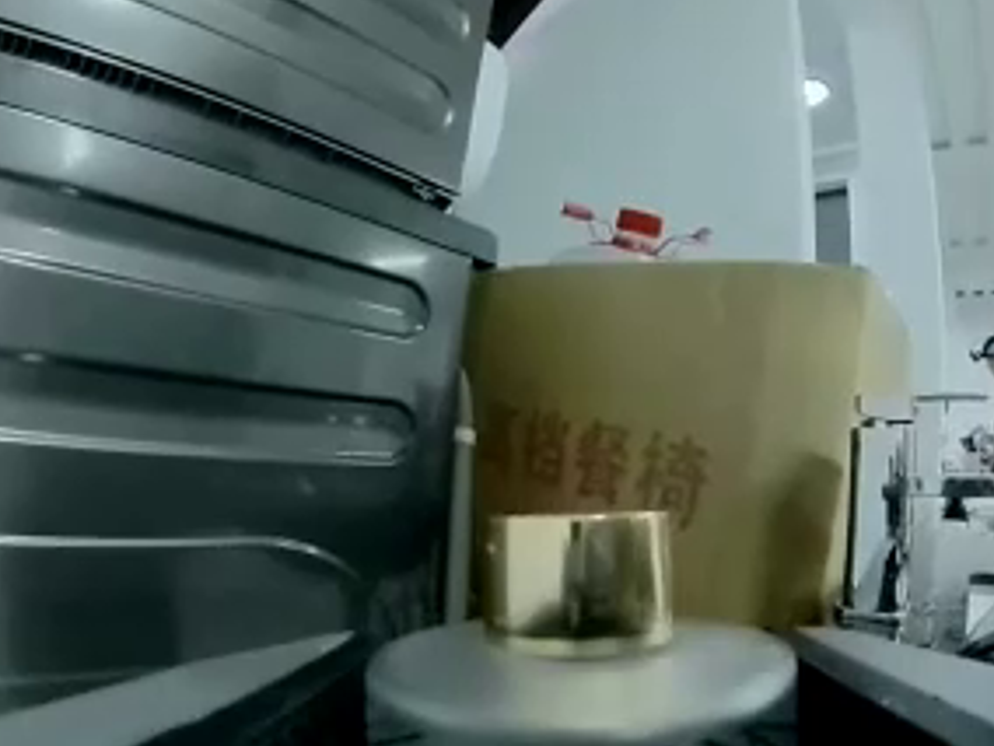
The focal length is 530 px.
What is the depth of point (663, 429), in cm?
52.7
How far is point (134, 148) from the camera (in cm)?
23.1
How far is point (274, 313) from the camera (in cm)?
30.4
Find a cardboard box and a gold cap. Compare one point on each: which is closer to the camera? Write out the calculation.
Cardboard box: at (687, 390), depth ≈ 51.5 cm
Gold cap: at (579, 590), depth ≈ 7.6 cm
Compare the depths: 7.6 < 51.5
Closer to the camera: gold cap
